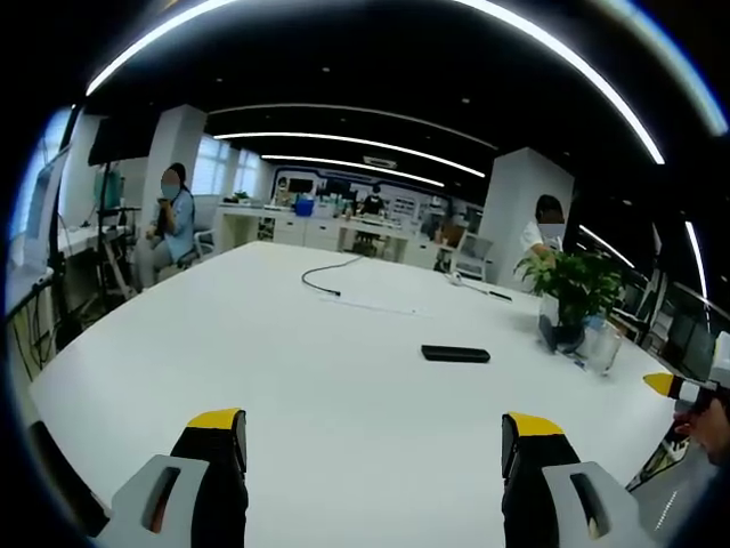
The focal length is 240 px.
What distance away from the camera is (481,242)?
8.779 feet

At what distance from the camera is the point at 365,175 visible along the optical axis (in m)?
4.499

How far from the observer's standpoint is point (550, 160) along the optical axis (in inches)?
89.96

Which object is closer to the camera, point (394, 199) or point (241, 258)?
point (241, 258)

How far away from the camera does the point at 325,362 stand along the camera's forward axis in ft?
1.181

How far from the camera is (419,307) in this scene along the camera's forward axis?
2.191ft

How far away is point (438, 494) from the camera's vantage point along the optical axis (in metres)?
0.175

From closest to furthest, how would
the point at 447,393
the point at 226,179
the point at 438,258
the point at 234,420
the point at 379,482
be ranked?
the point at 234,420 → the point at 379,482 → the point at 447,393 → the point at 438,258 → the point at 226,179

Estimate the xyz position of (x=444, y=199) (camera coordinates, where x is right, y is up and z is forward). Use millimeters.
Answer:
(1329, 1876, 4436)

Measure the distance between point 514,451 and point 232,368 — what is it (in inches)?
13.53

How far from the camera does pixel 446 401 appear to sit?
32.4cm

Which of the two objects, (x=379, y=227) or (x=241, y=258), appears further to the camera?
(x=379, y=227)

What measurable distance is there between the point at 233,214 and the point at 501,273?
3.440 meters

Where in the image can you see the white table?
(285, 365)

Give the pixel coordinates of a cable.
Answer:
(337, 293)

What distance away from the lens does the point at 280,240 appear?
2.539m

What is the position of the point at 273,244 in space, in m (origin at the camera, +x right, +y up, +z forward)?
(-0.504, 0.233, 1.070)

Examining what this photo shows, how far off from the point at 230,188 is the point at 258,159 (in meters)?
0.949

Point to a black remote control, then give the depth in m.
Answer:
(455,354), 0.440 m

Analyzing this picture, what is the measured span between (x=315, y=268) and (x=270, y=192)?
4.583m
